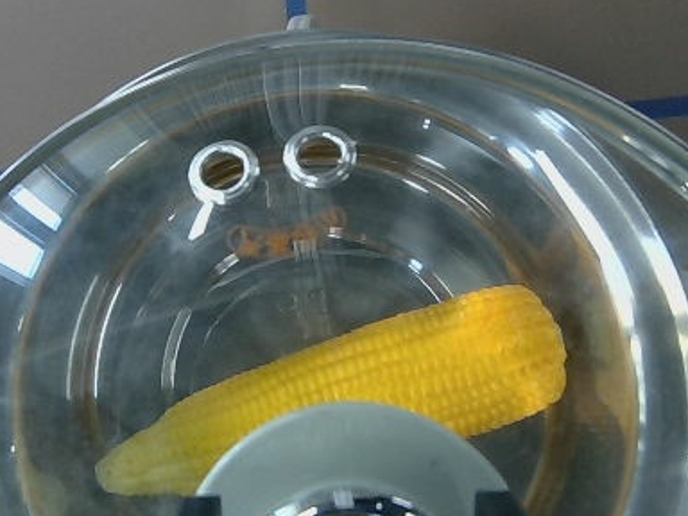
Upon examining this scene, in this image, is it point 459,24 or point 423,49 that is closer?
point 423,49

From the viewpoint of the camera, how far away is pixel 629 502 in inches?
9.87

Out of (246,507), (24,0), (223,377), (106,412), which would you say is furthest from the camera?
(24,0)

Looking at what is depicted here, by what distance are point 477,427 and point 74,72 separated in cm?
26.2

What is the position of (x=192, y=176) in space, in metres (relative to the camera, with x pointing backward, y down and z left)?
(-0.246, -0.025, 0.046)

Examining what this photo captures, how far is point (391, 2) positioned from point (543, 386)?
21.4cm

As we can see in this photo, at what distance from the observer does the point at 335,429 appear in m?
0.155

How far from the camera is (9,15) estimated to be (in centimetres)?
41.0

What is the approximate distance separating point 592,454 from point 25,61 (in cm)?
32.0

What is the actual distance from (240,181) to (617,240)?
0.111 m

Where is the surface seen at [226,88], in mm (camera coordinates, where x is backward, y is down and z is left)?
(-227, -47, 33)

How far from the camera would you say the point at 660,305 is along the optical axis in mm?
238

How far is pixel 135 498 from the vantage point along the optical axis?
0.871 feet

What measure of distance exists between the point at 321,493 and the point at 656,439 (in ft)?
0.464

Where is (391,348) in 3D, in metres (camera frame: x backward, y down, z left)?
(-0.295, 0.032, -0.017)

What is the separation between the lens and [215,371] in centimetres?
28.3

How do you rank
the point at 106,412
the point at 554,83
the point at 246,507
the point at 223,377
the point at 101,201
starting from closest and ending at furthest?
the point at 246,507, the point at 554,83, the point at 101,201, the point at 106,412, the point at 223,377

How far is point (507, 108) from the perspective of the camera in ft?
0.732

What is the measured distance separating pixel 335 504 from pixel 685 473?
0.143m

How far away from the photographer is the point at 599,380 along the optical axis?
26.7 cm

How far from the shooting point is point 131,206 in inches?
9.64

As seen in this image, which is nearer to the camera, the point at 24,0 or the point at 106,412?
the point at 106,412

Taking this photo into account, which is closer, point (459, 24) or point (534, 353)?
point (534, 353)
